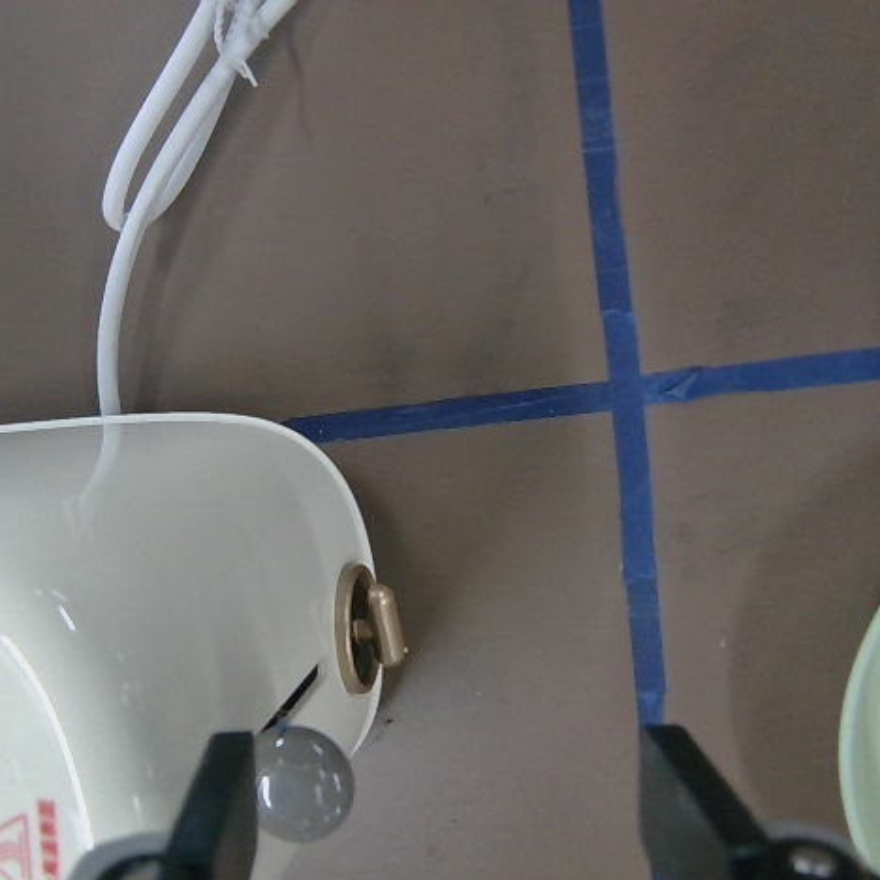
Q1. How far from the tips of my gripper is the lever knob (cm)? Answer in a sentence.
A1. I estimate 3.1 cm.

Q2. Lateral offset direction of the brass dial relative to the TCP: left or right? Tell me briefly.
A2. Left, as far as I can tell.

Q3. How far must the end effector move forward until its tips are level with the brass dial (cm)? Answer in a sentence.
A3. The brass dial is 11.2 cm ahead.

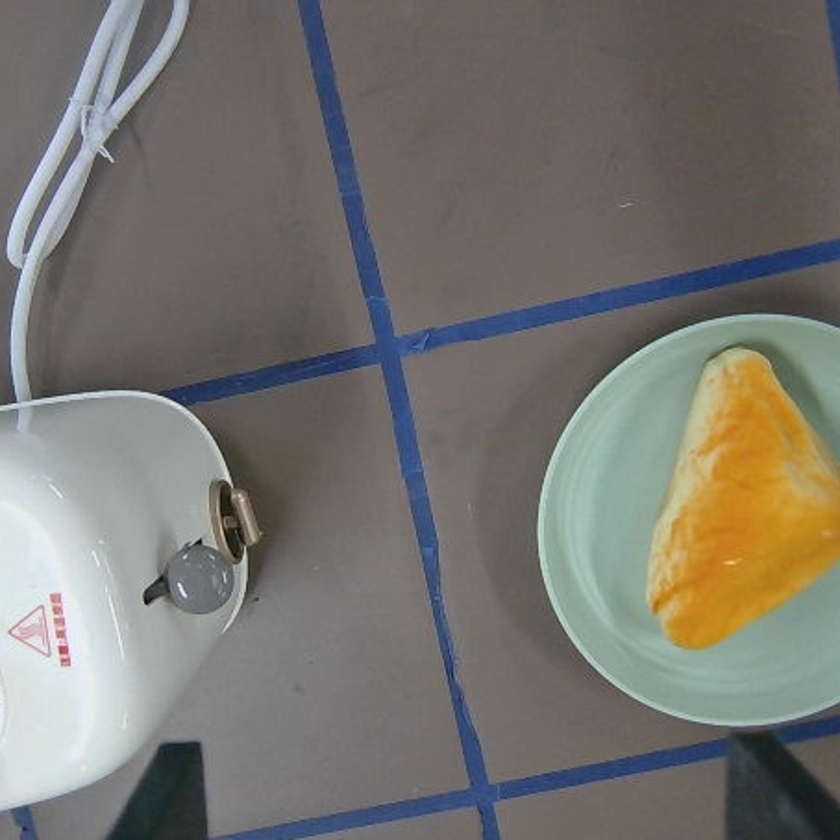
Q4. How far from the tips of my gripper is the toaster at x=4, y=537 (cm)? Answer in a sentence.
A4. I estimate 18.0 cm.

